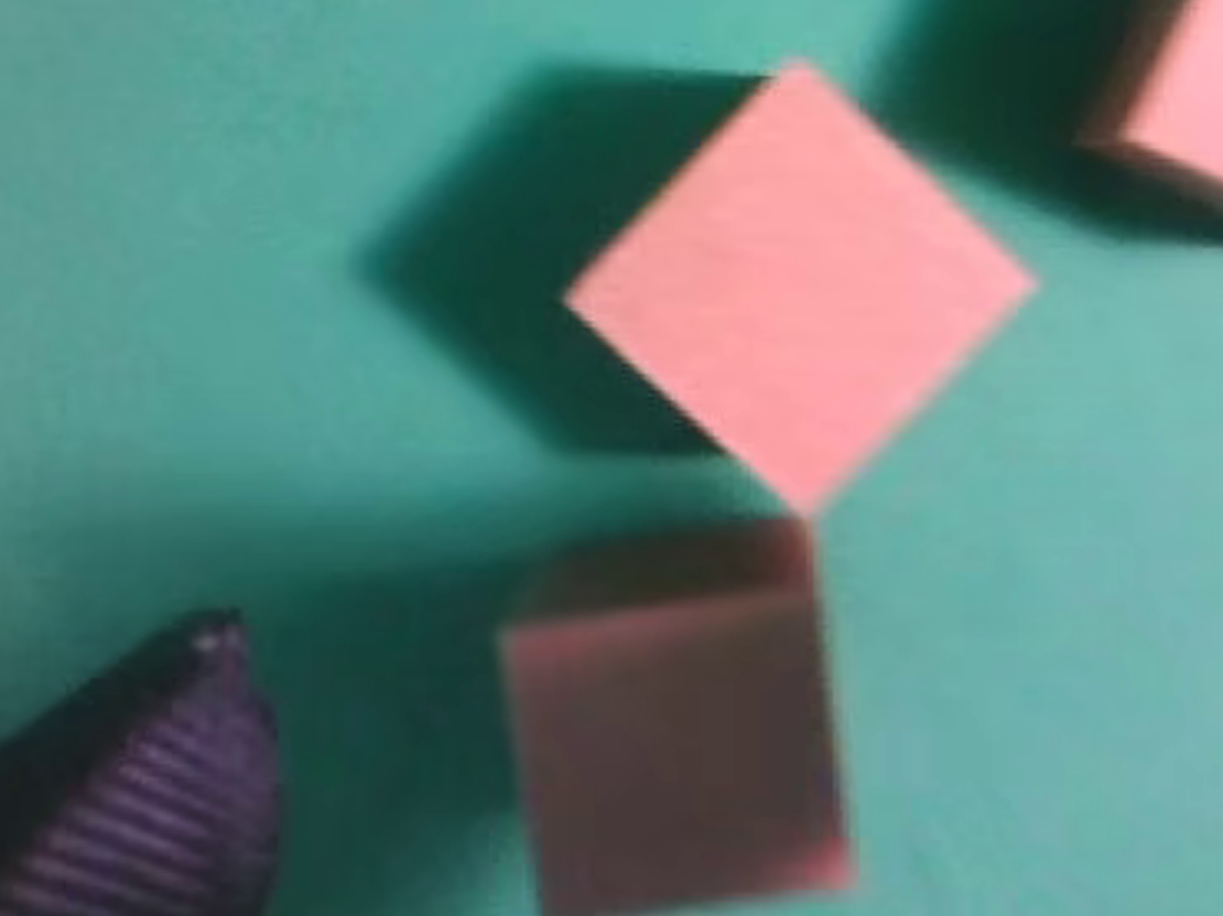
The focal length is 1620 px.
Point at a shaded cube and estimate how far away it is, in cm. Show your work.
Position in the image: (679, 762)
Endpoints: (647, 539), (700, 905)
Size in the image = √((700 − 647)² + (905 − 539)²) = 370 px
Physical size ≈ 3.6 cm
Depth = focal length × physical size / size in the image = 1620 × 3.6 / 370 = 15.8 cm
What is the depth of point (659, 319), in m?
0.14
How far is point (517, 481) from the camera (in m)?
0.17
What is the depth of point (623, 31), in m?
0.17
